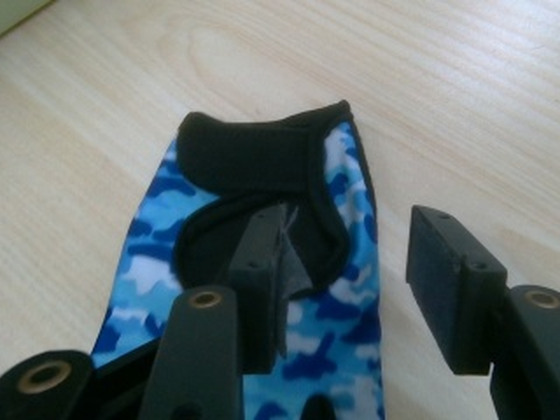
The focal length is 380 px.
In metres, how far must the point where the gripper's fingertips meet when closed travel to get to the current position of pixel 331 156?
0.029

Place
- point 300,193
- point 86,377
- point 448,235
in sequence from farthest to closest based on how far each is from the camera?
point 300,193 → point 448,235 → point 86,377

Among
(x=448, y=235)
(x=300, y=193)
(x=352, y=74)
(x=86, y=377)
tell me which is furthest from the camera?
(x=352, y=74)

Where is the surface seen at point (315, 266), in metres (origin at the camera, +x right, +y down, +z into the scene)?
(0.011, 0.017, 0.115)

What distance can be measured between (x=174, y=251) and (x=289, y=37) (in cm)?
10.9

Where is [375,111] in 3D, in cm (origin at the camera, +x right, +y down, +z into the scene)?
(3.9, -4.0, 15.2)

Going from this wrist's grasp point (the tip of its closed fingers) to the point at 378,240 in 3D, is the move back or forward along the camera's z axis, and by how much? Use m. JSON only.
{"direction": "forward", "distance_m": 0.020}

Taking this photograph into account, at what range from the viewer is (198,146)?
13.2cm

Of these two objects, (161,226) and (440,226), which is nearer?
(440,226)

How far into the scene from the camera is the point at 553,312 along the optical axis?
6.0cm

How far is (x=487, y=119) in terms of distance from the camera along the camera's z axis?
0.146m

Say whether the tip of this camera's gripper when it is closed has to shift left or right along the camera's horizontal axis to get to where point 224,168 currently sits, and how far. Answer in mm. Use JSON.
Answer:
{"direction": "left", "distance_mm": 37}

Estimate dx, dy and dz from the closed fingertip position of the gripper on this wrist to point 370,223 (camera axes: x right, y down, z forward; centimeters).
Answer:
(0.9, -0.2, 0.7)

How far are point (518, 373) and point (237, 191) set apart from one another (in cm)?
9.5

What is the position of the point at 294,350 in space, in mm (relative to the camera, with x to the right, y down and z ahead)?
(4, 40, 108)

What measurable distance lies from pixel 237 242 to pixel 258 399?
0.047 m

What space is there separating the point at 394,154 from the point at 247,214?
61 mm

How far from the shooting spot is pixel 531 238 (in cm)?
12.6

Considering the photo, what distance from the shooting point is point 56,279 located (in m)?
0.137

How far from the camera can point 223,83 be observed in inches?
6.45

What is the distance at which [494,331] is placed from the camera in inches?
2.65

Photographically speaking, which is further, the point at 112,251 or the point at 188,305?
the point at 112,251

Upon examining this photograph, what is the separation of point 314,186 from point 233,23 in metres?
0.099

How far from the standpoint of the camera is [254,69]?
0.165 m

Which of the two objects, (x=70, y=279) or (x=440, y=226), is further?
(x=70, y=279)

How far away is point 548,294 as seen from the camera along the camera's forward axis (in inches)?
2.51

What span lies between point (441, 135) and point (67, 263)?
146 millimetres
